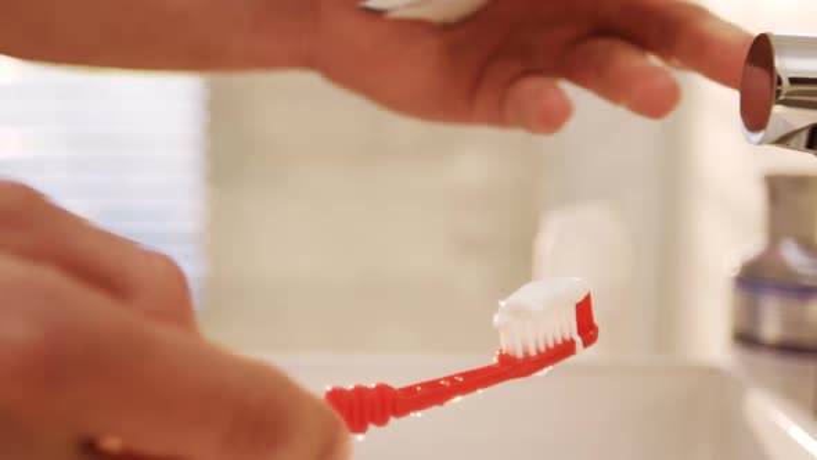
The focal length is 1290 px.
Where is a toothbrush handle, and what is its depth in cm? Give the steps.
Position in the image: (435, 390)
Endpoints: (338, 412), (593, 340)
Size in the image = sqrt((593 - 338)**2 + (412 - 340)**2) = 265 px
True size ~ 7.1 cm
Distance = focal length * true size / size in the image = 1290 * 7.1 / 265 = 34.6 cm
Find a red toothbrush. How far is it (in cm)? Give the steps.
Position in the image: (521, 354)
Endpoints: (346, 423), (590, 304)
Size in the image = sqrt((590 - 346)**2 + (423 - 304)**2) = 271 px
True size ~ 7.8 cm
Distance = focal length * true size / size in the image = 1290 * 7.8 / 271 = 37.1 cm
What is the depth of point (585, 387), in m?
0.505
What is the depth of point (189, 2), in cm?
51.8
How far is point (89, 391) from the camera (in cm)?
25.0
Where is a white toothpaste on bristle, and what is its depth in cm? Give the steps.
Position in the image: (540, 316)
Endpoints: (500, 341), (587, 287)
Size in the image = sqrt((587 - 500)**2 + (341 - 287)**2) = 102 px
True size ~ 3.0 cm
Distance = focal length * true size / size in the image = 1290 * 3.0 / 102 = 37.9 cm
